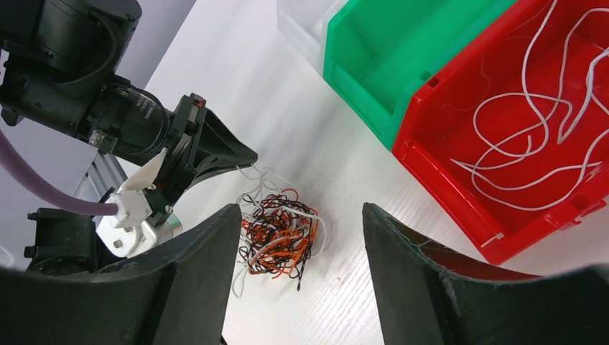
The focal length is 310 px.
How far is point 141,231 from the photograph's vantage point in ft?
0.66

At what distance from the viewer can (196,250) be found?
0.09 m

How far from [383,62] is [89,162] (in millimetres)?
663

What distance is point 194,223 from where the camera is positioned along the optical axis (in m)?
0.44

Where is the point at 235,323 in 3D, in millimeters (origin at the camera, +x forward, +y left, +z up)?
(359, 78, -174)

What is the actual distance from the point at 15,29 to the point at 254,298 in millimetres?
308

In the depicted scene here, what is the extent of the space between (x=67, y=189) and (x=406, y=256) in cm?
80.0

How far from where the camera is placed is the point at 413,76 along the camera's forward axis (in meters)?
0.32

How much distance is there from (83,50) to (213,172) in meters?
0.14

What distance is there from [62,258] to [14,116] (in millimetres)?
220

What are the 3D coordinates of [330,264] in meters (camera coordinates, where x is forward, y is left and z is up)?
(0.314, -0.028, -0.092)

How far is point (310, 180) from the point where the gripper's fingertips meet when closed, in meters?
0.20

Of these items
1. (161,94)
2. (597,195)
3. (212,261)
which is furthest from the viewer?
(161,94)

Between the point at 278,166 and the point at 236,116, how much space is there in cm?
12.1

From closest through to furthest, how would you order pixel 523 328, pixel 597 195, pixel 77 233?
1. pixel 523 328
2. pixel 597 195
3. pixel 77 233

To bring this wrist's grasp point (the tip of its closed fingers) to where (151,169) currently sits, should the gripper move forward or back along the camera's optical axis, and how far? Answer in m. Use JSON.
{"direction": "forward", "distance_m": 0.073}

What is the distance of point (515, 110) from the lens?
0.25m

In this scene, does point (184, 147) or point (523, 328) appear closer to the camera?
point (523, 328)

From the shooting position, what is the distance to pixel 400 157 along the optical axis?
0.872ft

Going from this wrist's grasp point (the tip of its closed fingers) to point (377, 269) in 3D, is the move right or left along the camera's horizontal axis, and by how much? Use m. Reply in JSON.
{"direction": "right", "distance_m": 0.031}

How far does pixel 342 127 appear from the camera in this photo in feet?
1.14

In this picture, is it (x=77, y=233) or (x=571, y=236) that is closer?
(x=571, y=236)

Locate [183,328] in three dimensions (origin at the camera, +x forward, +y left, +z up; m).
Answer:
(0.080, 0.031, -0.040)

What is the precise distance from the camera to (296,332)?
31.5 cm

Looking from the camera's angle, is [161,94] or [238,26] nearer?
[238,26]

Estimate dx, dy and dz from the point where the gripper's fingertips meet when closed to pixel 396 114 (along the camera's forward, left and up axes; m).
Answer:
(0.104, -0.078, 0.065)

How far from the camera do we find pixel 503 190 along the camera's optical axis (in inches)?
9.63
